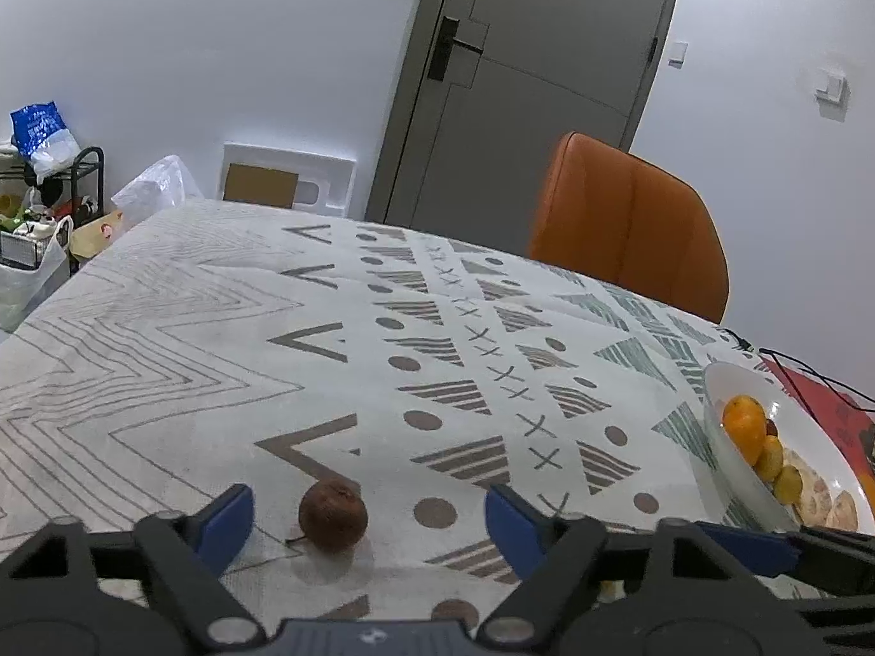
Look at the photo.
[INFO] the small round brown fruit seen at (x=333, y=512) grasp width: 2.5 centimeters
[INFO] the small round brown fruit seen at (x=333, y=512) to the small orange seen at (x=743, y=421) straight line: 26.8 centimeters
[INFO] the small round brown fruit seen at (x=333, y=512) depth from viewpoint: 15.6 centimeters
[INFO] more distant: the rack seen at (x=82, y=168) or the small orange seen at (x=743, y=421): the rack
